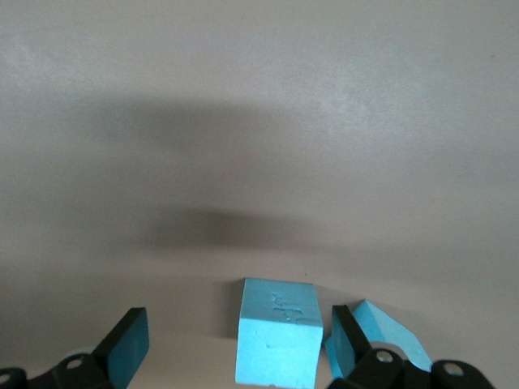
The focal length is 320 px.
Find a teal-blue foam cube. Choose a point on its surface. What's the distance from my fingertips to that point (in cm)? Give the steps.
Where the fingertips would meet: at (240, 309), depth ~ 16.4 cm
Teal-blue foam cube: at (280, 330), depth ~ 22.9 cm
Ahead = object depth - fingertip depth = 22.9 - 16.4 = 6.5 cm
Right of the fingertips ~ 2.5 cm
Down from the fingertips ~ 3.9 cm
Distance = sqrt(ahead**2 + right**2 + down**2) = sqrt(6.5**2 + 2.5**2 + 3.9**2) = 8.0 cm
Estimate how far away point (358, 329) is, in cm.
12.4
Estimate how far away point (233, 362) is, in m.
0.30
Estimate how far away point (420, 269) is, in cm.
27.0
